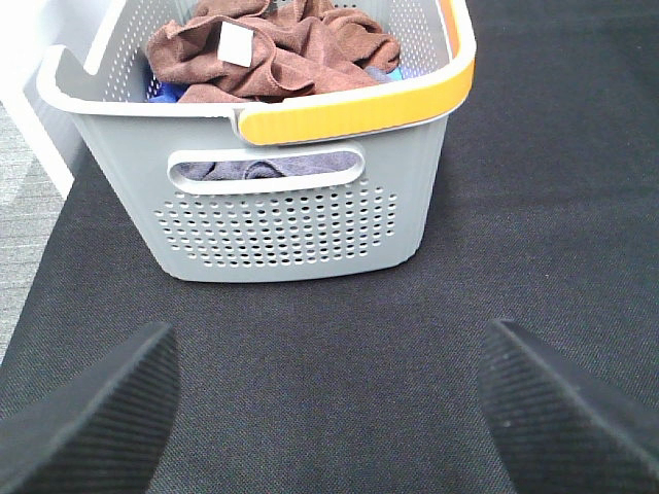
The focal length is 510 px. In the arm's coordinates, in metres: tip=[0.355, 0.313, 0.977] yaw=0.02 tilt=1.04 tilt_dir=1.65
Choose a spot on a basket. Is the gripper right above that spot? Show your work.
Basket: at (355, 220)
Spot straight below the gripper: below the picture
Gap right in the picture ≈ 0.009 m
Gap up in the picture ≈ 0.178 m
Picture right, in the arm's axes = (cos(yaw), sin(yaw)) = (cos(0.02), sin(0.02)) = (1.000, 0.020)
Picture up, in the arm's axes = (-sin(yaw), cos(yaw)) = (-0.020, 1.000)
Move = gap right × picture right + gap up × picture up = 0.009 × (1.000, 0.020) + 0.178 × (-0.020, 1.000) = (0.005, 0.178) m
Goal = tip + move = (0.355, 0.313) + (0.005, 0.178) = (0.360, 0.491) m
Distance to move = √(0.005² + 0.178²) = 0.178 m
Lined up (within 0.02 m)? 0.178 ≥ 0.02, so no
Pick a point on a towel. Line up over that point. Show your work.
Towel: at (312, 46)
Spot straight below the gripper: below the picture
Gap right in the picture ≈ -0.027 m
Gap up in the picture ≈ 0.403 m
Picture right, in the arm's axes = (cos(yaw), sin(yaw)) = (cos(0.02), sin(0.02)) = (1.000, 0.020)
Picture up, in the arm's axes = (-sin(yaw), cos(yaw)) = (-0.020, 1.000)
Move = gap right × picture right + gap up × picture up = -0.027 × (1.000, 0.020) + 0.403 × (-0.020, 1.000) = (-0.035, 0.402) m
Goal = tip + move = (0.355, 0.313) + (-0.035, 0.402) = (0.320, 0.715) m
Distance to move = √((-0.035)² + 0.402²) = 0.404 m
Lined up before moving (within 0.02 m)? 0.404 ≥ 0.02, so no
